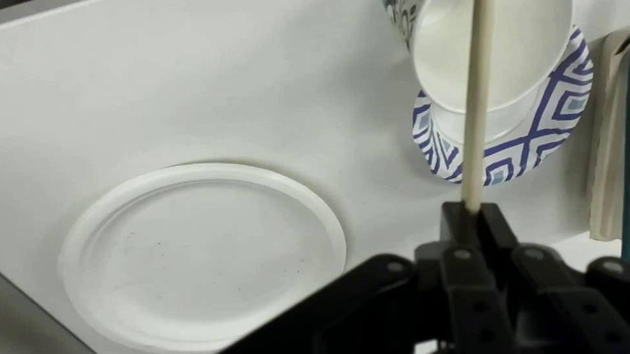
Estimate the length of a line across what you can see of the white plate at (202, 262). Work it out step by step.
Actual size ~ 22.0 cm
Edges: (84, 321), (302, 184)
Size in pixels = sqrt((302 - 84)**2 + (321 - 184)**2) = 257 px
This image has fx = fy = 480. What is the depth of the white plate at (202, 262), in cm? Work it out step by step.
Depth = focal length * actual size / size in pixels = 480 * 22.0 / 257 = 41.1 cm
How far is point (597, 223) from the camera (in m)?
0.463
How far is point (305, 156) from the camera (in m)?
0.384
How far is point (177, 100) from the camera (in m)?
0.328
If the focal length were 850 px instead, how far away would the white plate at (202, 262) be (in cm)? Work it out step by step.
Depth = focal length * actual size / size in pixels = 850 * 22.0 / 257 = 72.8 cm
